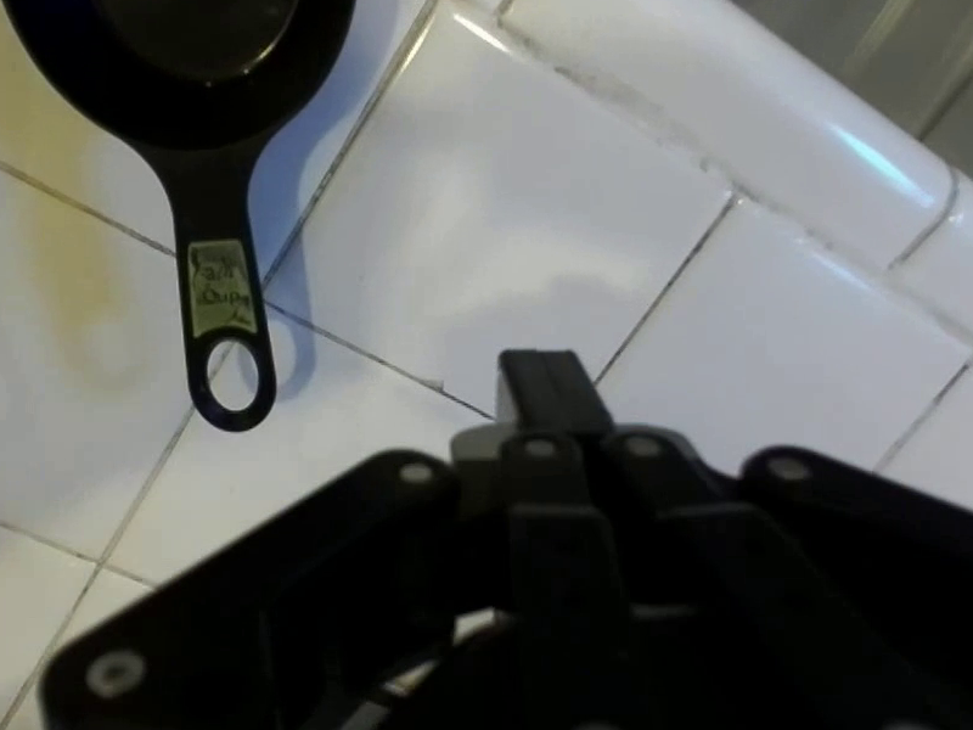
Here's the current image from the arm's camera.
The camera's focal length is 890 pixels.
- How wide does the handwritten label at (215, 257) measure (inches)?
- Around 0.6 inches across.
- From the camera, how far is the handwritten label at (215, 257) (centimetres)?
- Somewhere near 22.5 centimetres.
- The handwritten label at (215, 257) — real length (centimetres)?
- About 2.3 centimetres.
